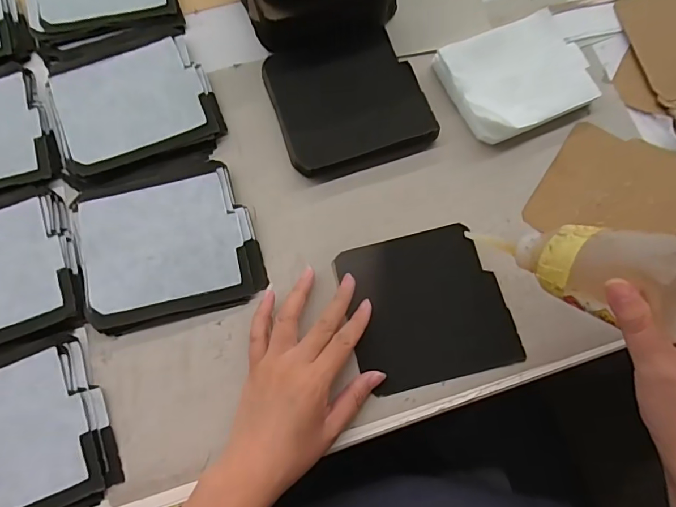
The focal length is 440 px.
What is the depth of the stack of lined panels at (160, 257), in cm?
39.8
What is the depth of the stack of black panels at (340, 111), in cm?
43.3
